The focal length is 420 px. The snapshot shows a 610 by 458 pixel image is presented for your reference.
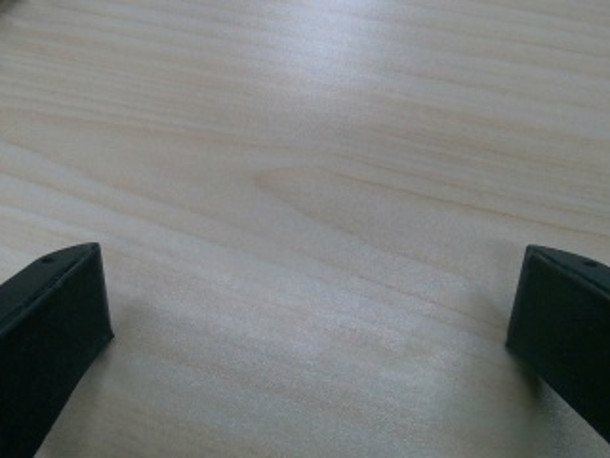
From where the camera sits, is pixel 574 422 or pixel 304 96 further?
pixel 304 96

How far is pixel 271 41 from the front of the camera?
14.5cm

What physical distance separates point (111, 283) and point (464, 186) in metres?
0.101

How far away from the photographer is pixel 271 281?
106 mm

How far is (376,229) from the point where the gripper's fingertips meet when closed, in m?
0.022

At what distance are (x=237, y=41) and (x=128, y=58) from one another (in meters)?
0.038

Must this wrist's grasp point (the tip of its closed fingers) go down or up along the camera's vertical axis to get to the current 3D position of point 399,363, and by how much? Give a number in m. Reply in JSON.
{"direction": "down", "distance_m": 0.025}

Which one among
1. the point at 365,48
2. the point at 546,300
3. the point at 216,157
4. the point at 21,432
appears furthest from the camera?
the point at 365,48

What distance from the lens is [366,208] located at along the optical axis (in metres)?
0.118

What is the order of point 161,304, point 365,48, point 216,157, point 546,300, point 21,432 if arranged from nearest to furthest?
point 21,432, point 546,300, point 161,304, point 216,157, point 365,48

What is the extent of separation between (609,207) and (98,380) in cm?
14.4

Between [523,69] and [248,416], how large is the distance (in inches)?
5.52

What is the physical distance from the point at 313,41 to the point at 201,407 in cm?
12.2

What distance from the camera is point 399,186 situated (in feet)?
0.401

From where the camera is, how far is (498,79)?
0.472ft

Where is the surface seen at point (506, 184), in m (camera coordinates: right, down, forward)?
(0.058, -0.013, 0.125)

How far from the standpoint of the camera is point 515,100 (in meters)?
0.140

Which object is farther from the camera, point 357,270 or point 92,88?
point 92,88

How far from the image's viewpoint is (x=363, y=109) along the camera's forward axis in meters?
0.134

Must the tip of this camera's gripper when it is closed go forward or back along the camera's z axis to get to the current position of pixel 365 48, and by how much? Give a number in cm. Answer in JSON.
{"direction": "forward", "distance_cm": 3.4}

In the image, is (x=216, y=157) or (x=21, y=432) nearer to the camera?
(x=21, y=432)

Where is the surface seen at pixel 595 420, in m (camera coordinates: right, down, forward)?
(0.048, 0.032, 0.072)

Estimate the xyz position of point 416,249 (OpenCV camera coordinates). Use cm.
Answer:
(3.0, 0.5, 11.4)

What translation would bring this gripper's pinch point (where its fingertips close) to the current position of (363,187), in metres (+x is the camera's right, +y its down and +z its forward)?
(0.018, -0.018, 0.008)

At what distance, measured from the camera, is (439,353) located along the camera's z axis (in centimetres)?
10.2

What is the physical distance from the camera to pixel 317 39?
0.482 ft

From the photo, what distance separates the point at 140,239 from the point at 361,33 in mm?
105
